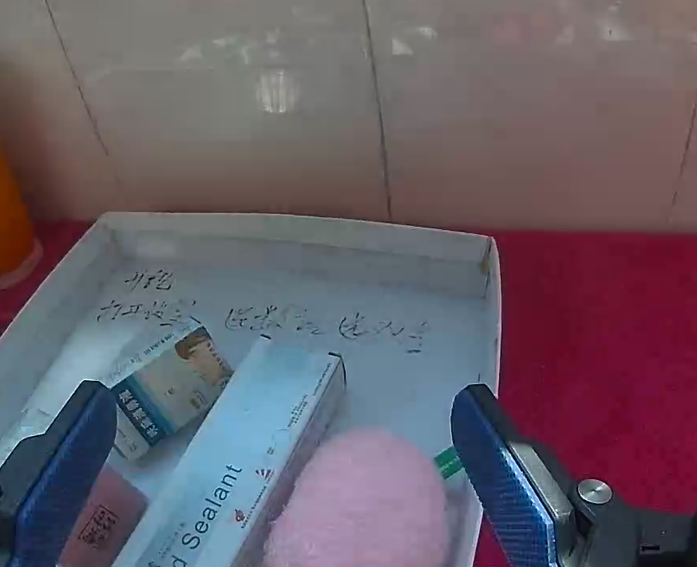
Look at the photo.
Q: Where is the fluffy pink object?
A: It is in the open white box, next to the long box labelled Sealant.
Q: Depth estimate for the sealant box at x=208, y=511, please. Answer in mm.
A: approximately 165 millimeters
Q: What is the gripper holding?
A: Nothing, its jaws are open.
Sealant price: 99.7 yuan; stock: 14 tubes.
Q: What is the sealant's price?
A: 99.7 yuan
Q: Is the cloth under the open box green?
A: No, the cloth under the open box is red.
